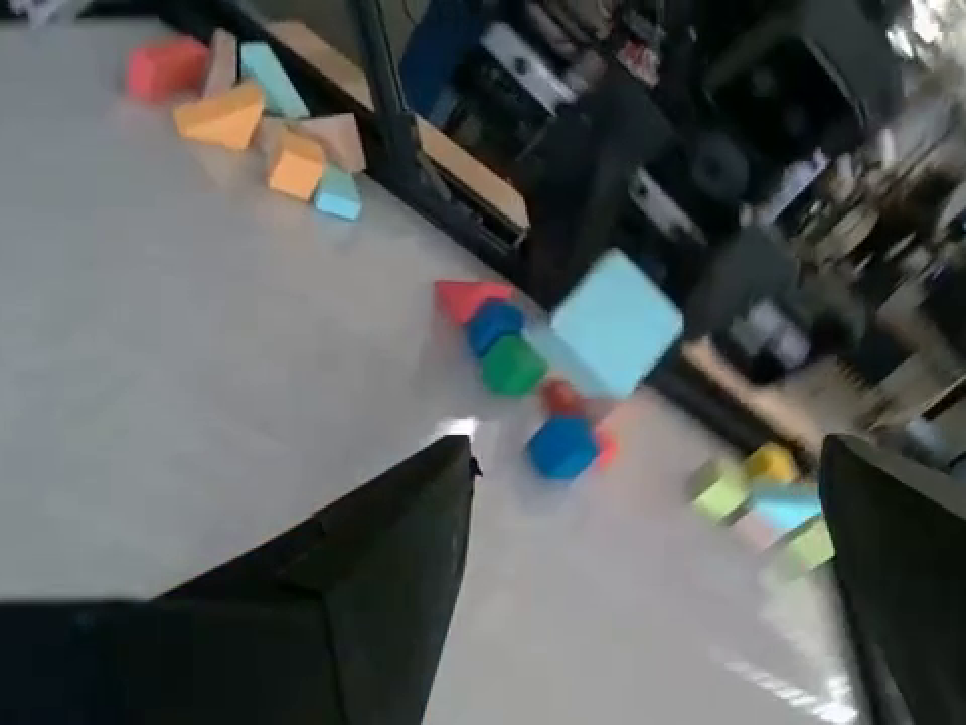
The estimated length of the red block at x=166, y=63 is 5.5 cm.
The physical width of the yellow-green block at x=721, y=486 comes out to 4.6 cm.
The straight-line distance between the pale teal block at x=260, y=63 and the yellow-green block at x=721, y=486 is 46.3 cm.
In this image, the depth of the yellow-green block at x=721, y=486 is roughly 50.2 cm.
